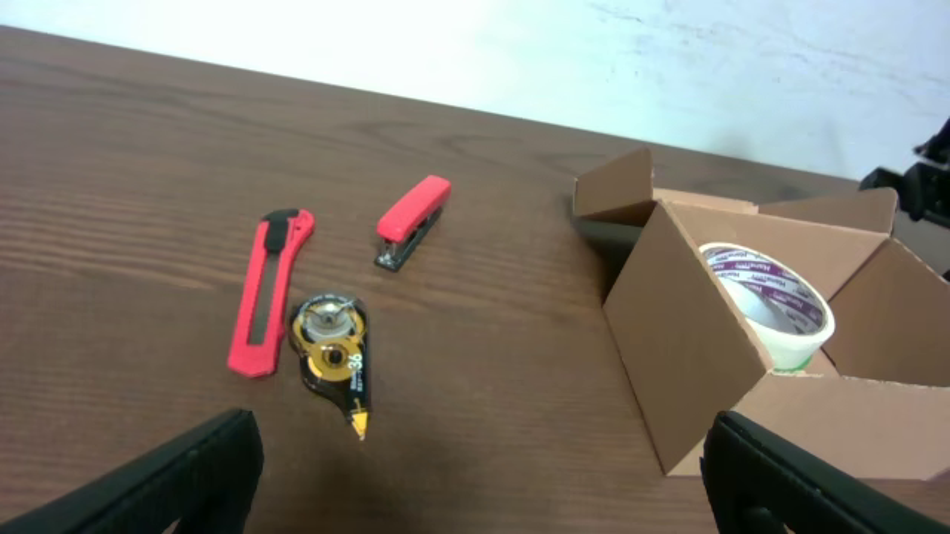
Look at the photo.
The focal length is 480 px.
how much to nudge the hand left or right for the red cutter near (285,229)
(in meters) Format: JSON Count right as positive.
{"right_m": -0.137}
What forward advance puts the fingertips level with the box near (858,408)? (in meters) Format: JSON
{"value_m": 0.113}
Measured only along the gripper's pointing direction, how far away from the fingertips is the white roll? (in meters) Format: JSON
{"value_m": 0.201}
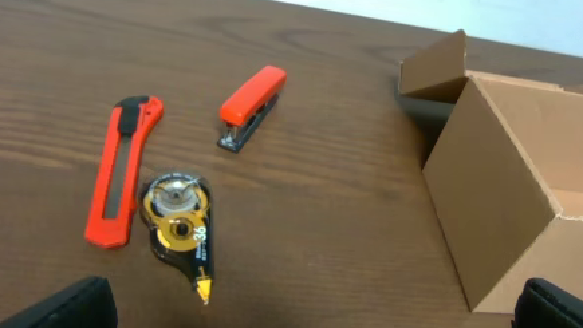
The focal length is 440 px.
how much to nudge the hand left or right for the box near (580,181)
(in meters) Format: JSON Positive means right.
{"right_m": 0.244}
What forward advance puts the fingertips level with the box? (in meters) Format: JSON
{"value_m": 0.268}
